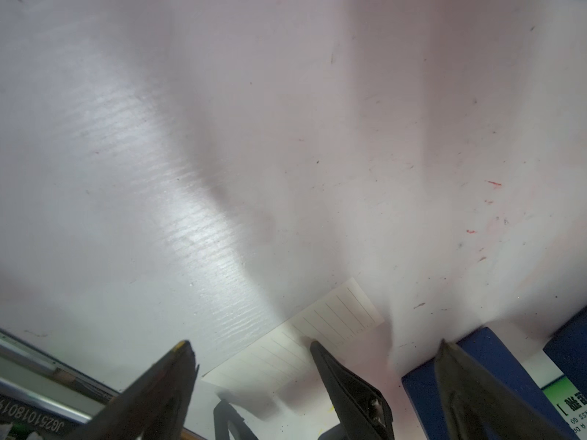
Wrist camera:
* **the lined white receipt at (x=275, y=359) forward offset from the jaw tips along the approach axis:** 69 millimeters.
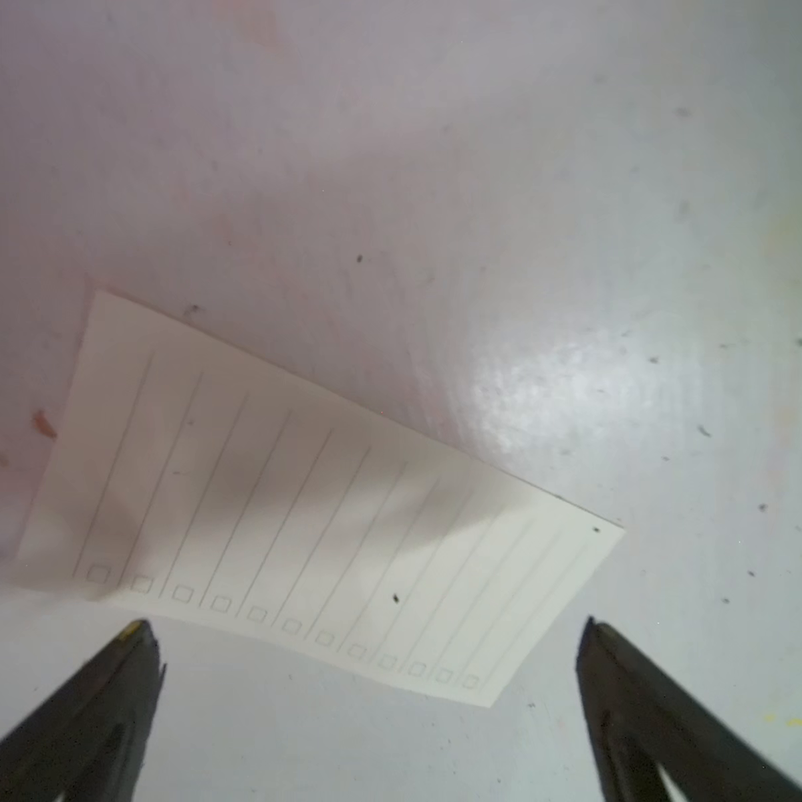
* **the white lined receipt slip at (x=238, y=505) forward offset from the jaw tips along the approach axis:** 22 millimeters.
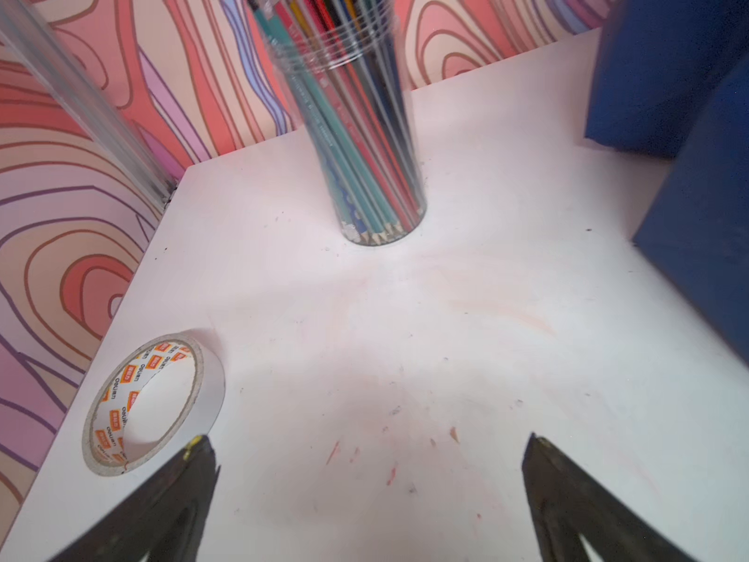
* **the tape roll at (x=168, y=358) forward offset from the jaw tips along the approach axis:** 137 millimeters.
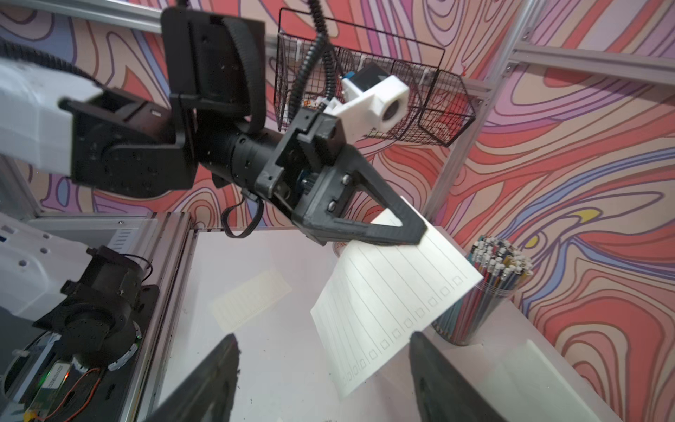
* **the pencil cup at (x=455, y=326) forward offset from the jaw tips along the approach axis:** 238 millimeters.
